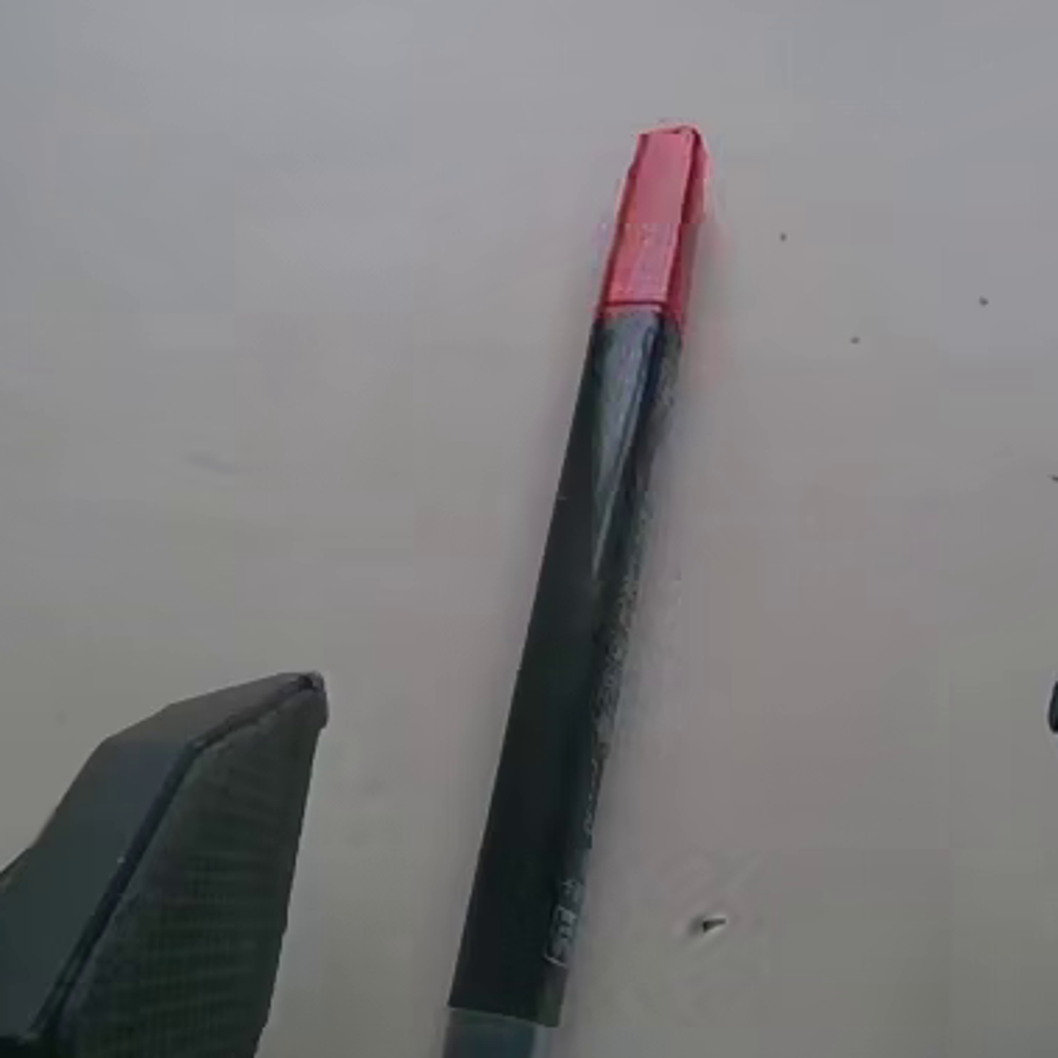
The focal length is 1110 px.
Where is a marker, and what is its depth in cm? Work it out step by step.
Position in the image: (570, 668)
Edge pixels: (525, 644), (618, 663)
Apparent size = sqrt((618 - 525)**2 + (663 - 644)**2) = 95 px
Actual size ~ 1.0 cm
Depth = focal length * actual size / apparent size = 1110 * 1.0 / 95 = 11.7 cm
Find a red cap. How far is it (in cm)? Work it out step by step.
Position in the image: (657, 221)
Edge pixels: (617, 215), (694, 227)
Apparent size = sqrt((694 - 617)**2 + (227 - 215)**2) = 78 px
Actual size ~ 1.0 cm
Depth = focal length * actual size / apparent size = 1110 * 1.0 / 78 = 14.2 cm
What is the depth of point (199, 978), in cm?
7.2
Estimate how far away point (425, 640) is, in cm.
12.9
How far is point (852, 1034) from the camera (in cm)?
10.7
